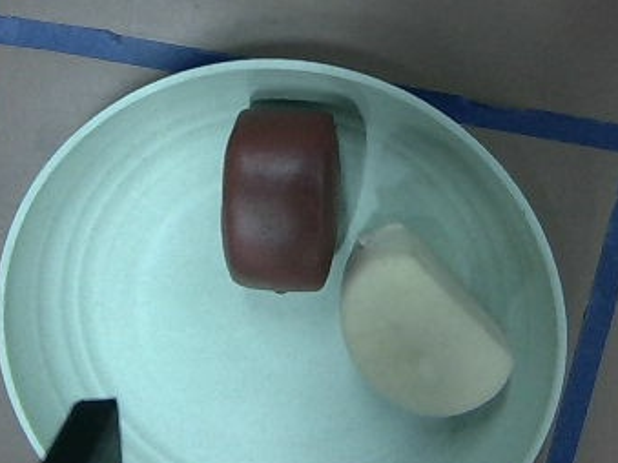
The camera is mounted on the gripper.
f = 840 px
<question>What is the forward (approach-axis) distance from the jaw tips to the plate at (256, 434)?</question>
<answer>159 mm.</answer>
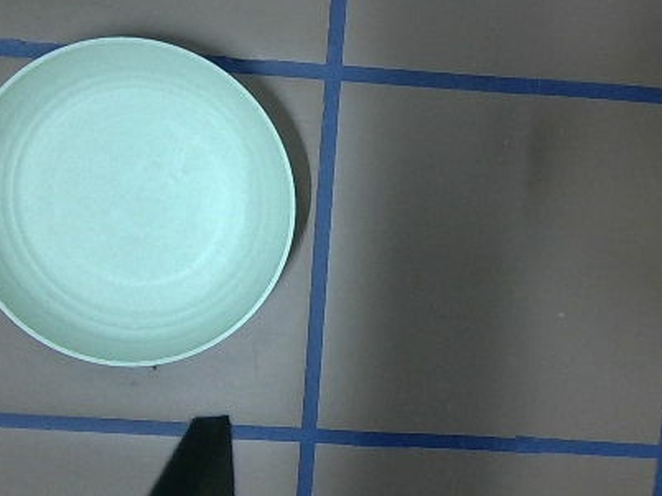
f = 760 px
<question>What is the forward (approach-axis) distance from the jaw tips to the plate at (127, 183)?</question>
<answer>323 mm.</answer>
